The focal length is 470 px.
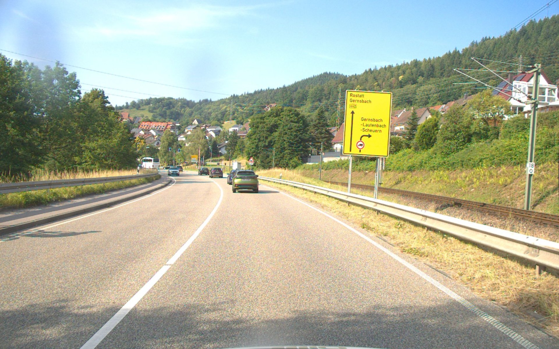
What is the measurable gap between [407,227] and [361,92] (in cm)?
1083

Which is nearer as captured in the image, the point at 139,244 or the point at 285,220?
the point at 139,244

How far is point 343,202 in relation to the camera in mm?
18911

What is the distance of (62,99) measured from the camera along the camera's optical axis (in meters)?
43.5

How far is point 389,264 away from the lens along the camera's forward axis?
7842 mm

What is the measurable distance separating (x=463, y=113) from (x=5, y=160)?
4575 centimetres

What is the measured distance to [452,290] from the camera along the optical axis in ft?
20.1

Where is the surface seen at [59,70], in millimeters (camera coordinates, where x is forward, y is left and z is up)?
(47634, 22724, 9764)

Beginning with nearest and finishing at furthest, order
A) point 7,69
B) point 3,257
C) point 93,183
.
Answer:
point 3,257 → point 93,183 → point 7,69

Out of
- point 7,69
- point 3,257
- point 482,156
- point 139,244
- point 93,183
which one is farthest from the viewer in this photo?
point 482,156

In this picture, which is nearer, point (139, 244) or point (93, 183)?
point (139, 244)

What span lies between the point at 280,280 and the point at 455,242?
11.9 feet

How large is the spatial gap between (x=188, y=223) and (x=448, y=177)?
38.6 m

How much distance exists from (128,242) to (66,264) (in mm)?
2204

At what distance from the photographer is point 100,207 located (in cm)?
1857

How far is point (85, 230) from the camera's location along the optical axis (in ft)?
38.8

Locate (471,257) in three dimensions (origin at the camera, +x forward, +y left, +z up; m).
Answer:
(7.39, -2.95, -1.28)

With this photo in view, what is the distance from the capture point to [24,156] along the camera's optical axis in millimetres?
35457

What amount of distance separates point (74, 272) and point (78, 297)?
1.58 meters

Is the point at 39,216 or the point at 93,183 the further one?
the point at 93,183

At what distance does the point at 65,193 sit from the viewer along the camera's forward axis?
19735mm

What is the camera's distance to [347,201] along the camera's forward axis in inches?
743

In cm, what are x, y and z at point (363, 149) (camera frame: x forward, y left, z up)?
(2053, -346, 93)
